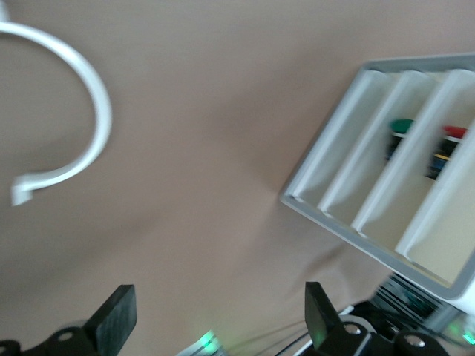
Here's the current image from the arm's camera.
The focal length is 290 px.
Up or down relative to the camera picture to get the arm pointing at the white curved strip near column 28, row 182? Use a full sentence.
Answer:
As shown by the wrist cam, the gripper reaches the white curved strip near column 28, row 182 in aim by moving up.
